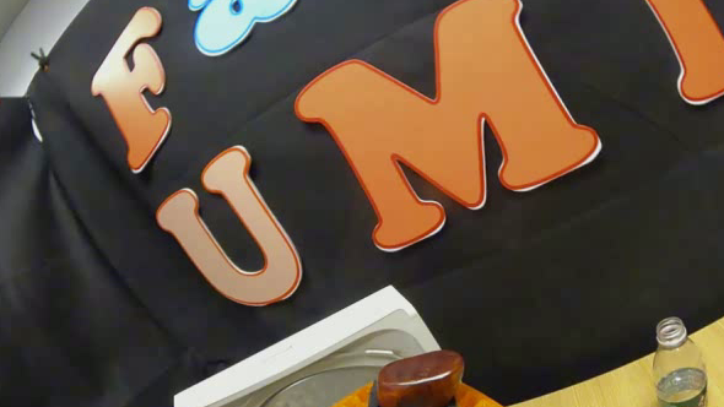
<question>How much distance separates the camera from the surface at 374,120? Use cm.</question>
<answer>Estimated at 55.5 cm.</answer>
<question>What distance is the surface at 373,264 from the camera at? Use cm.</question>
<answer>61.9 cm or so.</answer>
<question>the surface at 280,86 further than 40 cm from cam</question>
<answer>Yes</answer>
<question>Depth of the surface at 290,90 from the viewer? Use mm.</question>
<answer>591 mm, roughly.</answer>
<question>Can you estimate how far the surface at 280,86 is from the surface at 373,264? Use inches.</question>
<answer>Roughly 14.0 in.</answer>
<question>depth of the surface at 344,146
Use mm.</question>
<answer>I'd say 580 mm.</answer>
